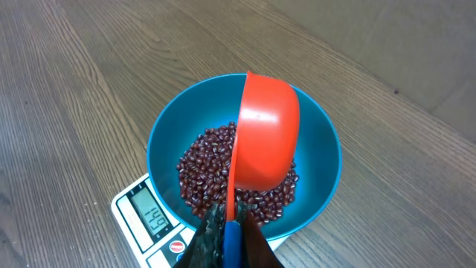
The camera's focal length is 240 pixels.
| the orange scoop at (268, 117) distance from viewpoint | 11.5 centimeters |
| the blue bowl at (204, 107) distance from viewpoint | 26.9 centimeters |
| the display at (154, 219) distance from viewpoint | 25.8 centimeters |
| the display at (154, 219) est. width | 2.1 centimeters |
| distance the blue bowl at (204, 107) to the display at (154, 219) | 13.2 centimeters |
